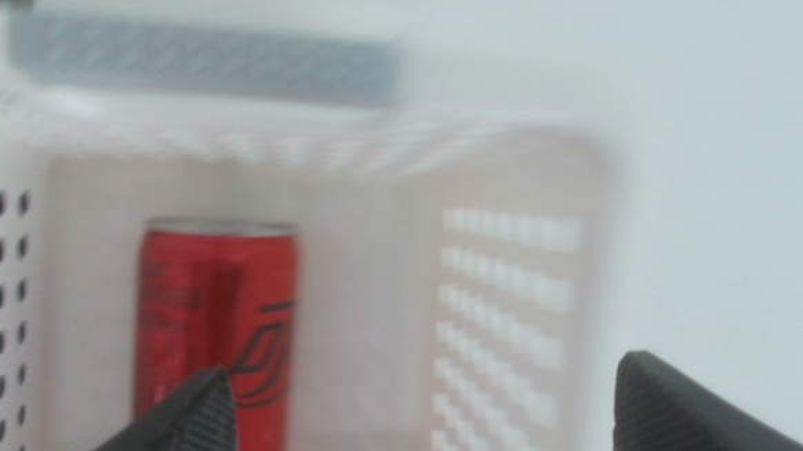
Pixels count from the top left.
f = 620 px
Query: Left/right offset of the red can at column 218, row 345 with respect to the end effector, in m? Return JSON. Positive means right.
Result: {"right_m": -0.069}
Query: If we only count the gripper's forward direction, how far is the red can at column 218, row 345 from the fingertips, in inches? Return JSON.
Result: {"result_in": 3.4}
